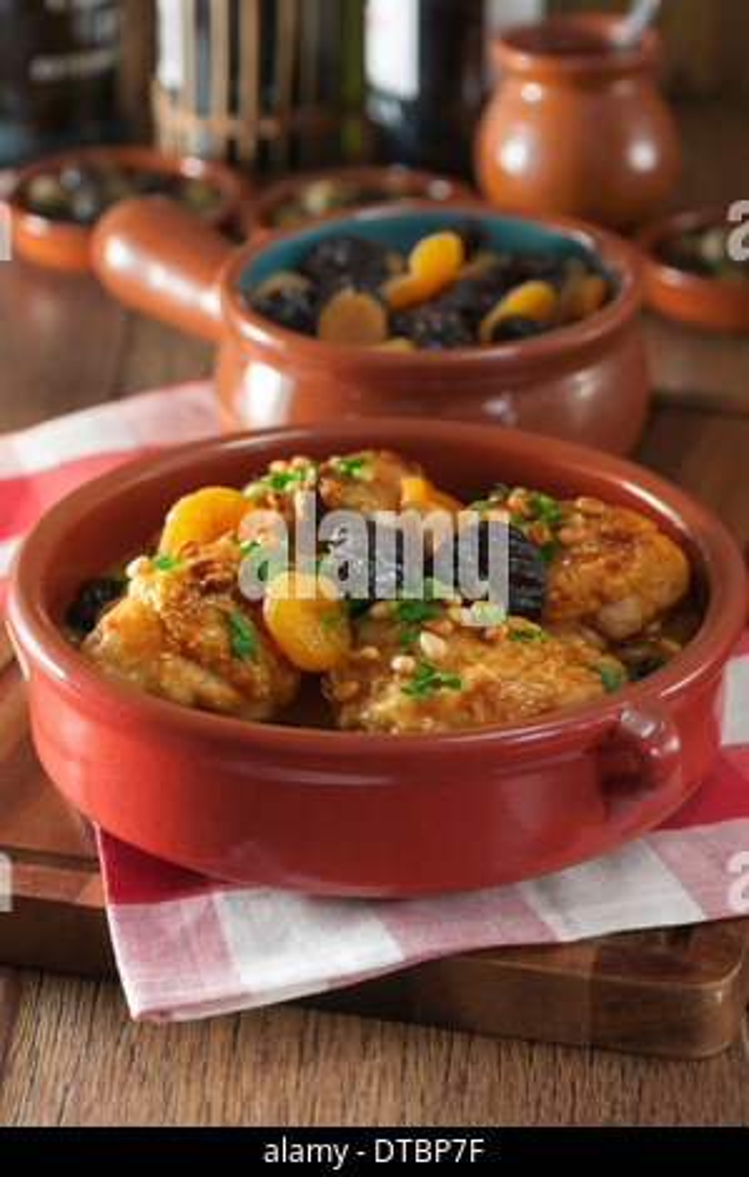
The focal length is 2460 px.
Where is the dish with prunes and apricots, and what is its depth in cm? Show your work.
Pixel: (387, 602)
Edge pixels: (71, 607), (687, 597)
Size in the image = sqrt((687 - 71)**2 + (607 - 597)**2) = 616 px
Real size ~ 21.2 cm
Depth = focal length * real size / size in the image = 2460 * 21.2 / 616 = 84.7 cm
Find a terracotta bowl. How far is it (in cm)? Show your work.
Pixel: (384, 381)
Edge pixels: (103, 281), (645, 371)
Size in the image = sqrt((645 - 103)**2 + (371 - 281)**2) = 549 px
Real size ~ 23.2 cm
Depth = focal length * real size / size in the image = 2460 * 23.2 / 549 = 104.0 cm
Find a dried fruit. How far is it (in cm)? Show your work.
Pixel: (494, 567)
Edge pixels: (439, 544), (544, 592)
Size in the image = sqrt((544 - 439)**2 + (592 - 544)**2) = 115 px
Real size ~ 4.0 cm
Depth = focal length * real size / size in the image = 2460 * 4.0 / 115 = 85.6 cm
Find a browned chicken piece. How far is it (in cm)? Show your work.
Pixel: (462, 674)
Edge pixels: (326, 682), (622, 667)
Size in the image = sqrt((622 - 326)**2 + (682 - 667)**2) = 296 px
Real size ~ 9.7 cm
Depth = focal length * real size / size in the image = 2460 * 9.7 / 296 = 80.6 cm
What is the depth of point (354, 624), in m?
0.843
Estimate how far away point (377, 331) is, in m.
1.042
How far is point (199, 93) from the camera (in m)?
1.475
